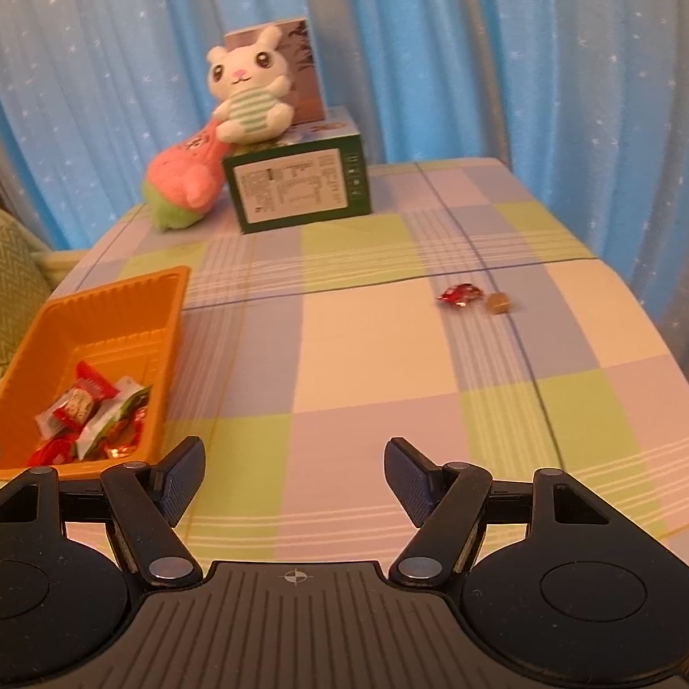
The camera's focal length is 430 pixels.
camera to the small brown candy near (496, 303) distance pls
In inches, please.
16.0 in
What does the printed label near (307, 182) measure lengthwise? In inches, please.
6.1 in
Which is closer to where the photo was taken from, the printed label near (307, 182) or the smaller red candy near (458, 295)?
the smaller red candy
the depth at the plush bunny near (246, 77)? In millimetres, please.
526 mm
